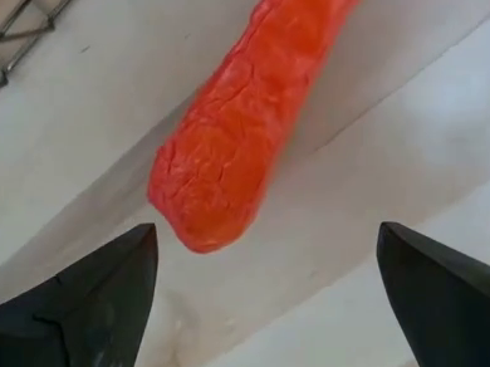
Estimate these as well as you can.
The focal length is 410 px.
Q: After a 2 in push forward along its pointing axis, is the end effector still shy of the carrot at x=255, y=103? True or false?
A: false
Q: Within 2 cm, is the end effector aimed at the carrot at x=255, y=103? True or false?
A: false
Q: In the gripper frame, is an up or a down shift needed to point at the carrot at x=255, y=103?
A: up
